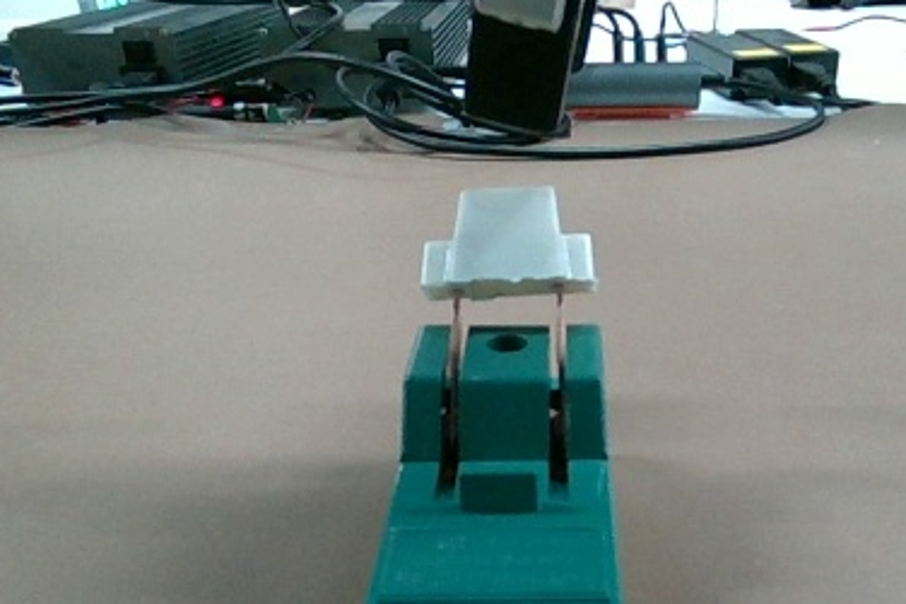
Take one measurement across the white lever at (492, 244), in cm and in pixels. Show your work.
True size ≈ 3.8 cm
Edge pixels: (425, 248), (589, 239)
Size in pixels = sqrt((589 - 425)^2 + (248 - 239)^2) = 164 px
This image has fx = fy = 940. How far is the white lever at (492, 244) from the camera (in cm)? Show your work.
Distance = focal length * true size / size in pixels = 940 * 3.8 / 164 = 21.8 cm
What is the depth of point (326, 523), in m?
0.23
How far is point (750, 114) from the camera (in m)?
0.61
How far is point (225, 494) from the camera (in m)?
0.24
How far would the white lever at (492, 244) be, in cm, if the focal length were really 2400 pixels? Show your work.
Distance = focal length * true size / size in pixels = 2400 * 3.8 / 164 = 55.6 cm
